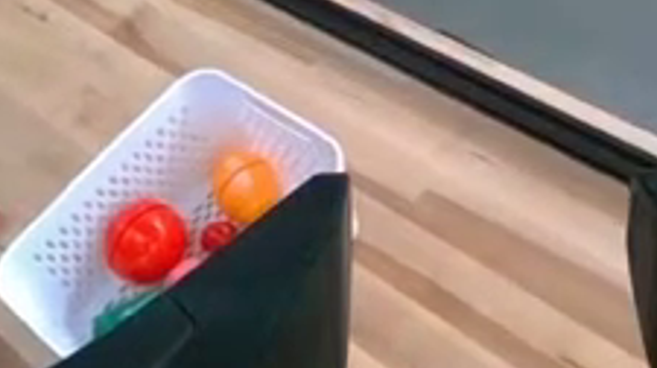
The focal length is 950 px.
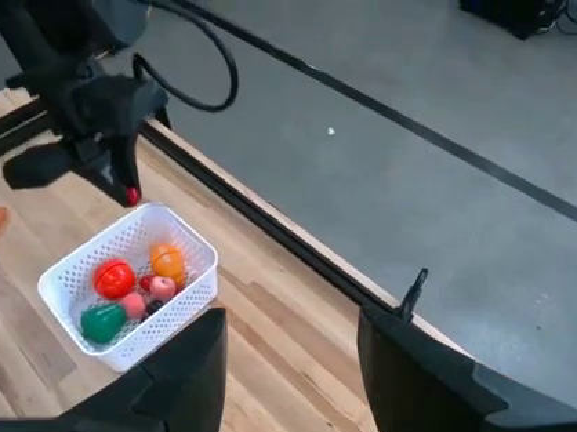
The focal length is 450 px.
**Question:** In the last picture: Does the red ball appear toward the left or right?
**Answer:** Left.

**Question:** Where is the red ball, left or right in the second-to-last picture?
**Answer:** Left.

